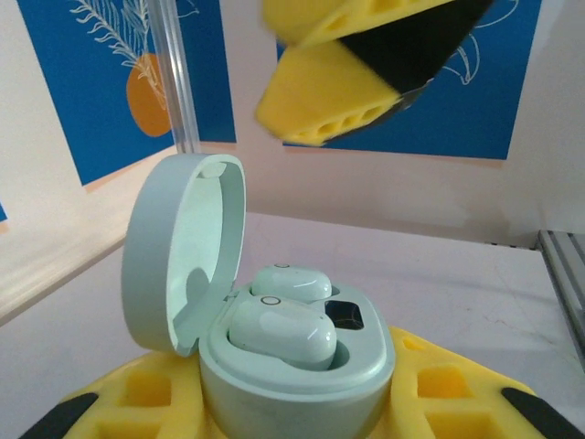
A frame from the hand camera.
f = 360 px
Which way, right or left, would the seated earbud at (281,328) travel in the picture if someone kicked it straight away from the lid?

right

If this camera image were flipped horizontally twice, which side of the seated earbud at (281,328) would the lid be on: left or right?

left

